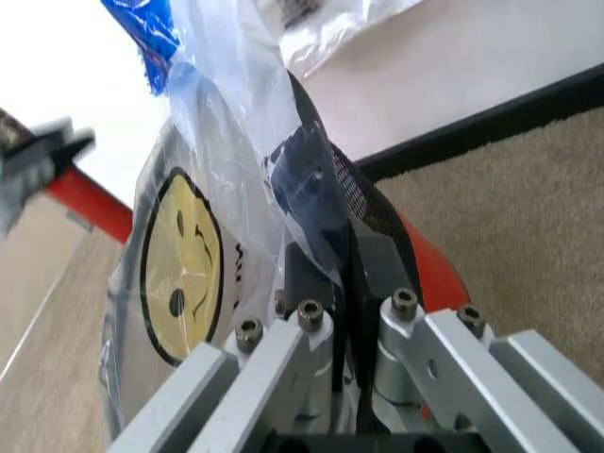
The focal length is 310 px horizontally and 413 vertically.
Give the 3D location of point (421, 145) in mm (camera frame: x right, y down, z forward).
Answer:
(197, -98, 491)

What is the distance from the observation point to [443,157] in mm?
498

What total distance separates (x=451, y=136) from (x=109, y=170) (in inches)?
29.71

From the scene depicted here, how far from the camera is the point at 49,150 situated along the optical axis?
0.263 m

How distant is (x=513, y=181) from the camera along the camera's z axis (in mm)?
424

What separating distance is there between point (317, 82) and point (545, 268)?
0.349 m

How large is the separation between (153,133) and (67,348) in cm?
94.0

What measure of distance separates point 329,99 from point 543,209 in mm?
309

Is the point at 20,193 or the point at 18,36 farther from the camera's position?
the point at 18,36

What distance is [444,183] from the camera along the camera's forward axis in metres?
0.487

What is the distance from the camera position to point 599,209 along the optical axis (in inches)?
13.97

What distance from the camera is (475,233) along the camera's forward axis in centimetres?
43.0

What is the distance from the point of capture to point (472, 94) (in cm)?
42.0

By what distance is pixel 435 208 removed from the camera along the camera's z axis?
0.482 meters

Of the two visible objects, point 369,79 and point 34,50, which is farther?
point 34,50

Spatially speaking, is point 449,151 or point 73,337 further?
point 73,337

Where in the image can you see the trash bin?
(377, 222)

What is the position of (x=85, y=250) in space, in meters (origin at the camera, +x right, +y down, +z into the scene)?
(-1.047, 0.087, 1.489)
